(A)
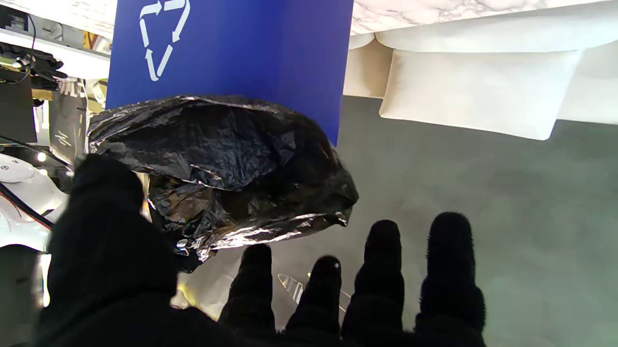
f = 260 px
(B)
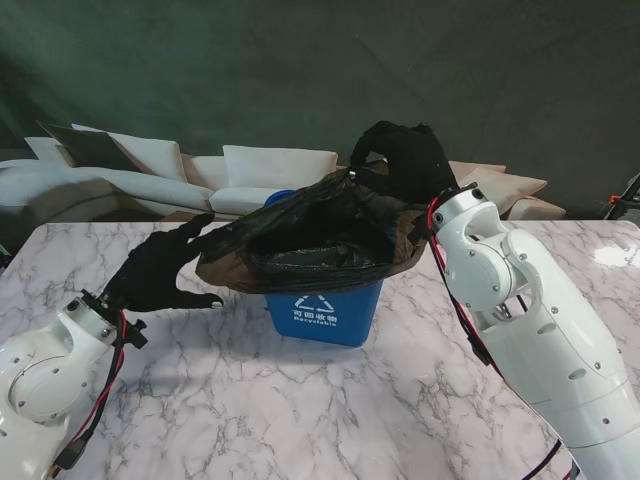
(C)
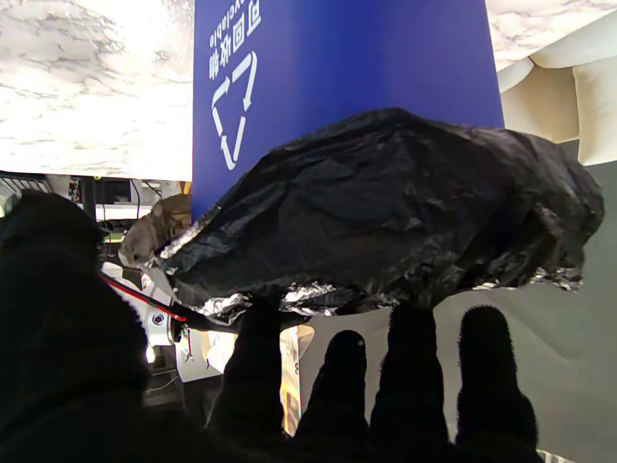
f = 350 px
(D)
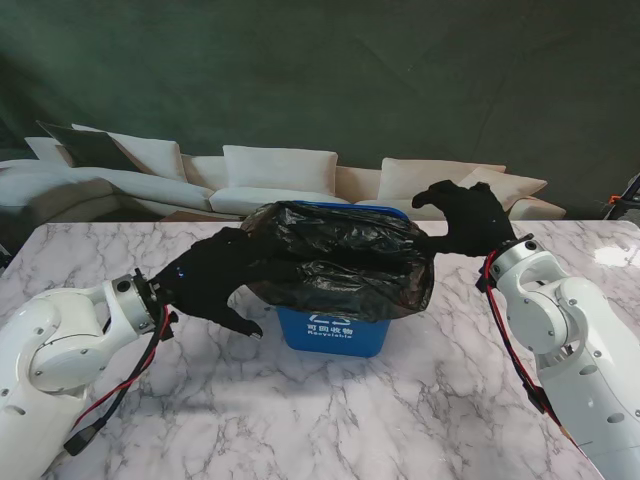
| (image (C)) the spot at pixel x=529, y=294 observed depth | 54.9 centimetres |
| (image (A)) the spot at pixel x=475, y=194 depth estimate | 49.1 centimetres |
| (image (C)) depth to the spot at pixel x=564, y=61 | 50.4 centimetres |
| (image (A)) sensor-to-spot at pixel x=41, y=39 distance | 106.3 centimetres |
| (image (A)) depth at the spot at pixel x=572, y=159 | 40.8 centimetres |
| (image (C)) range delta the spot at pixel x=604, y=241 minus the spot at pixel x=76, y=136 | -19.3 centimetres |
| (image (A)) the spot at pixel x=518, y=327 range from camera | 43.3 centimetres |
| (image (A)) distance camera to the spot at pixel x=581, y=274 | 39.2 centimetres |
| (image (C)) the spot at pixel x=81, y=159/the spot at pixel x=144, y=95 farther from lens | the spot at pixel x=81, y=159 |
